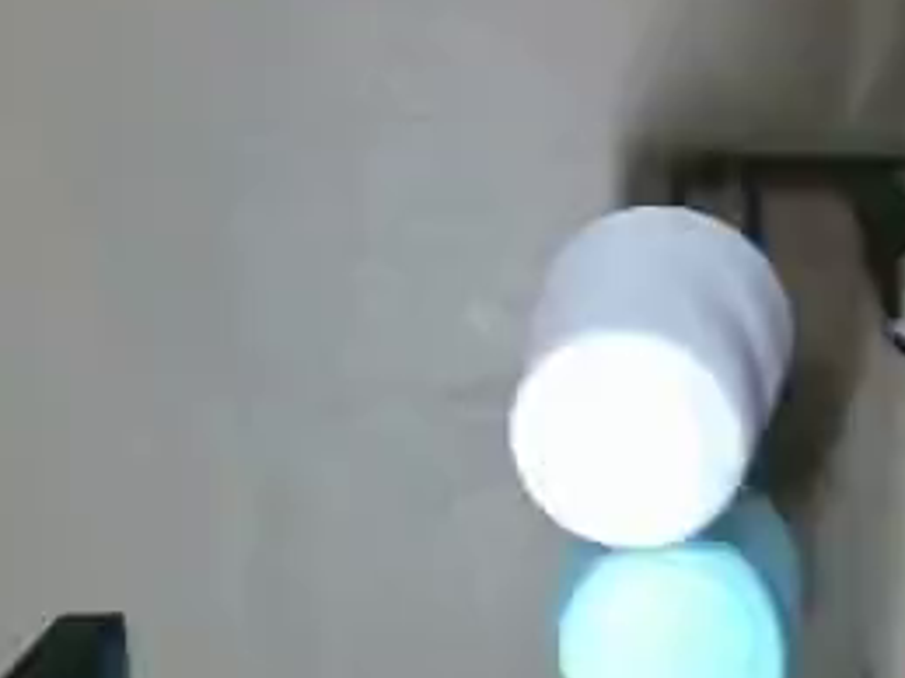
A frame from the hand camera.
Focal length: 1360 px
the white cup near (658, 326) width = 0.062m
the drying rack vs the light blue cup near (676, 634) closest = the light blue cup
